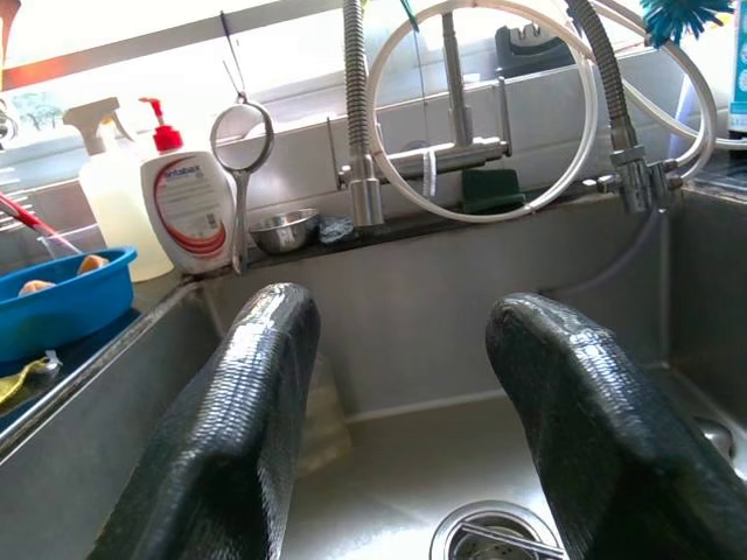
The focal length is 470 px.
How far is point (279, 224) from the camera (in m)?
0.548
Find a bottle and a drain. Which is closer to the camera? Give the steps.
Bottle: pixel (110, 175), depth ≈ 51.5 cm
Drain: pixel (458, 541), depth ≈ 41.0 cm
Depths: 41.0 < 51.5
Answer: drain
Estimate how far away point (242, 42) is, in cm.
53.4
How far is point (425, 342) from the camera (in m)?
0.551
